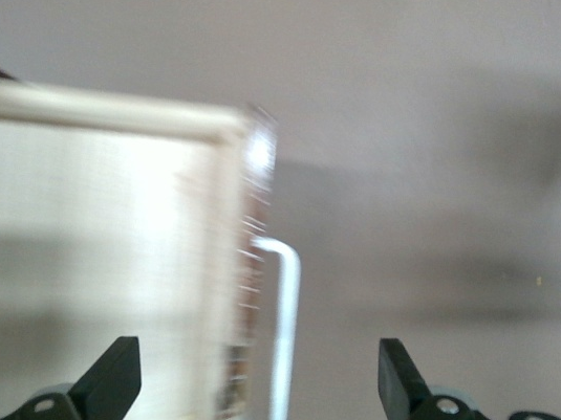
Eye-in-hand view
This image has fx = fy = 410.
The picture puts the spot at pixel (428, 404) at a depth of 10.7 centimeters.
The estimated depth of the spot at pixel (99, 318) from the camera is 25.1 centimeters.
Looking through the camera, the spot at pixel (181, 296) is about 25.8 centimeters away.
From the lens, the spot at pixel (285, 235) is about 41.7 centimeters away.
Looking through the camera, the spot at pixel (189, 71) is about 39.9 centimeters away.
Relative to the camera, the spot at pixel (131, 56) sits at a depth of 39.2 centimeters.
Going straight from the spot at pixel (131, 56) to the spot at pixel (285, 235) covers 23.1 centimeters.
